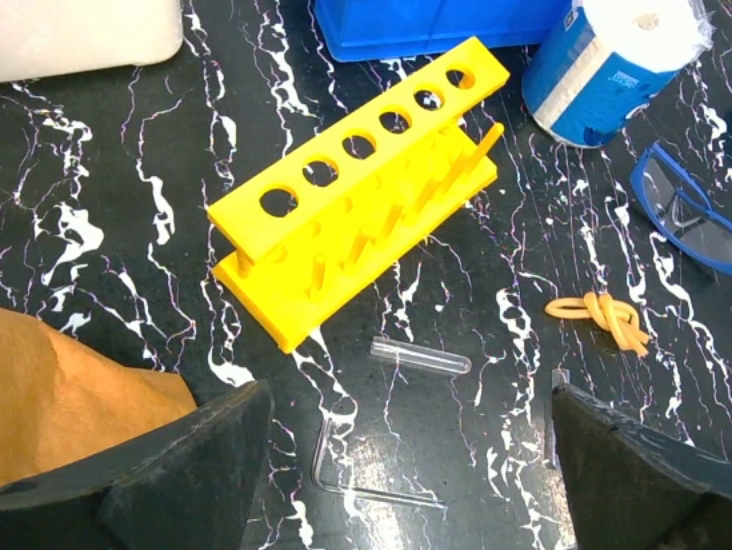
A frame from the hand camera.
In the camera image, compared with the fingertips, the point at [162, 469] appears lower.
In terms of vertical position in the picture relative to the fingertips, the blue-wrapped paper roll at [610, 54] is further up.
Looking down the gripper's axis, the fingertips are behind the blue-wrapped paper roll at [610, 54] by 329 millimetres.
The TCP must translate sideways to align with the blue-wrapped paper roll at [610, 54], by 148 millimetres to the right.
